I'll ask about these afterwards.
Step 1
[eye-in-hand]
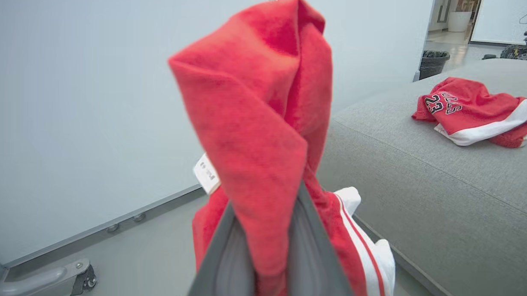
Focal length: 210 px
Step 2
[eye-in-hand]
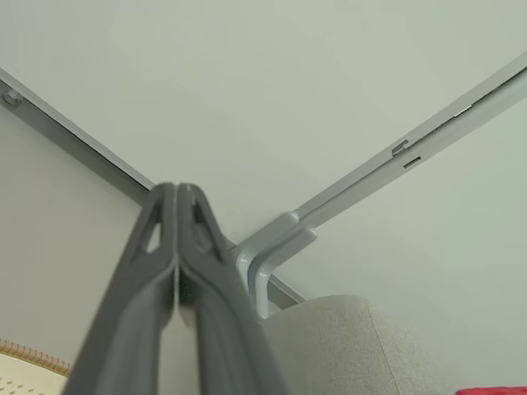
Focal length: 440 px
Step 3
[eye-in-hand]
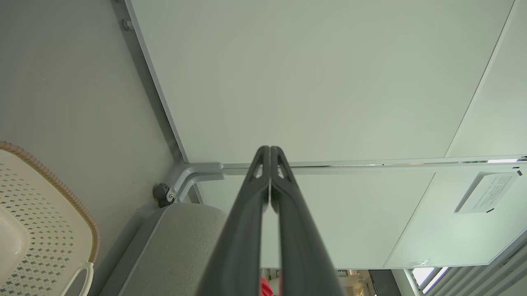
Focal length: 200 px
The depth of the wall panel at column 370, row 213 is 1103 millimetres.
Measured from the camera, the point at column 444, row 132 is 793 millimetres away.
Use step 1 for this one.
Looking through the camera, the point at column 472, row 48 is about 2747 millimetres away.
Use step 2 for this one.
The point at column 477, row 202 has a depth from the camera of 1028 millimetres.
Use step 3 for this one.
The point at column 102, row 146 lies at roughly 587 millimetres from the camera.
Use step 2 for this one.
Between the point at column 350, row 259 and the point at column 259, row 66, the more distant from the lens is the point at column 350, row 259.
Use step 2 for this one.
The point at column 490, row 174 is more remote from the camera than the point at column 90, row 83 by 229 millimetres.
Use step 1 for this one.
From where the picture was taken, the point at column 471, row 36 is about 2942 millimetres away.
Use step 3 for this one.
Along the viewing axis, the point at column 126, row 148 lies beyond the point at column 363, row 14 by 106 millimetres.
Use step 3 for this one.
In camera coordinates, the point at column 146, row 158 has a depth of 775 millimetres.
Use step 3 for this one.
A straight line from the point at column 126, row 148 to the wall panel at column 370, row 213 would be 1201 millimetres long.
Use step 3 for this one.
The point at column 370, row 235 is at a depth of 1221 millimetres.
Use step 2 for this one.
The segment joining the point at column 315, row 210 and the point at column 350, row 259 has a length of 182 millimetres.
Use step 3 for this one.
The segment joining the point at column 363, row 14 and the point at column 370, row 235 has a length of 1200 millimetres.
